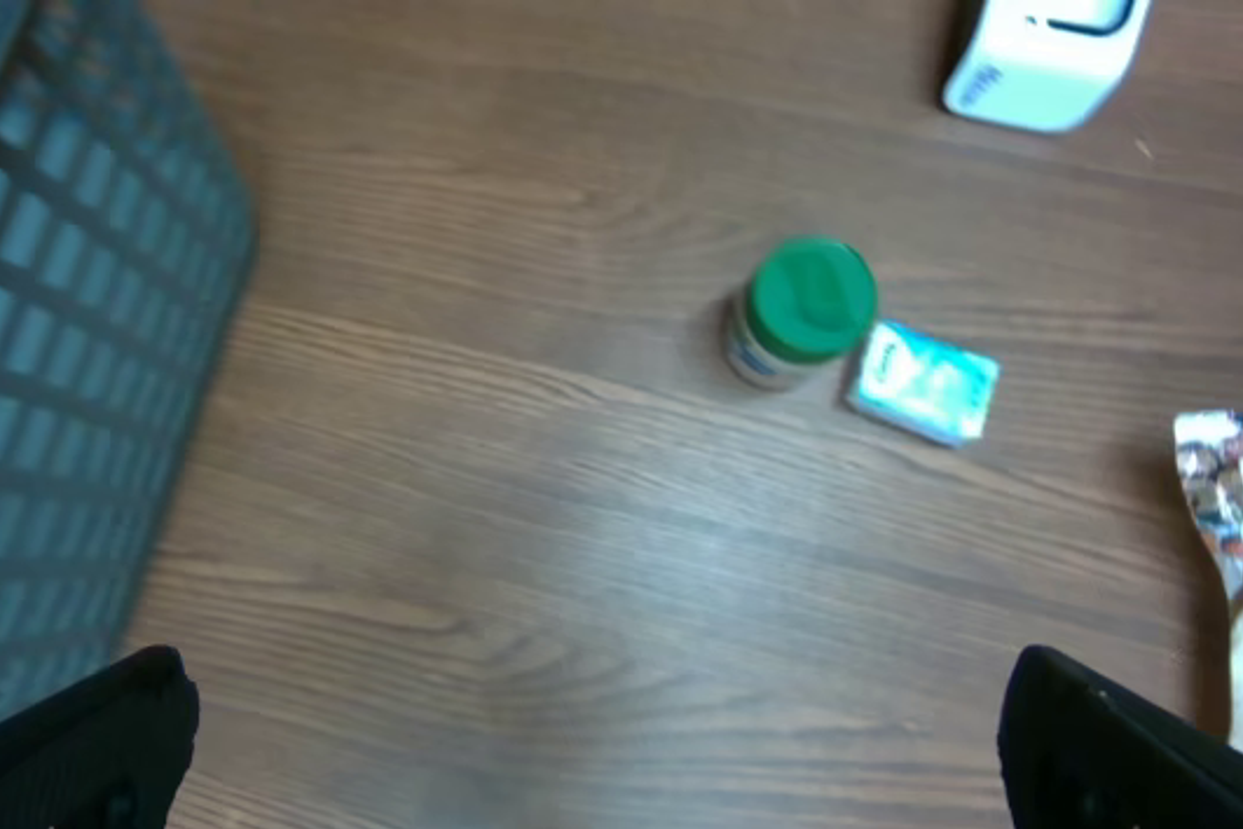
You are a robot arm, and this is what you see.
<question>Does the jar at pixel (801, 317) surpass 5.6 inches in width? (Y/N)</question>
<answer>N.</answer>
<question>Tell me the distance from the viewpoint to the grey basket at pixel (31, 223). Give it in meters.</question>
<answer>0.276 meters from the camera.</answer>
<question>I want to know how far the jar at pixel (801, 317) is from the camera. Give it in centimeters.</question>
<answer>That's 39.3 centimeters.</answer>
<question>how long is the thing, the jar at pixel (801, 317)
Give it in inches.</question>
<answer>It measures roughly 3.7 inches.</answer>
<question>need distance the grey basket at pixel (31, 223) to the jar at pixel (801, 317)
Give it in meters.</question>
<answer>0.339 meters or so.</answer>
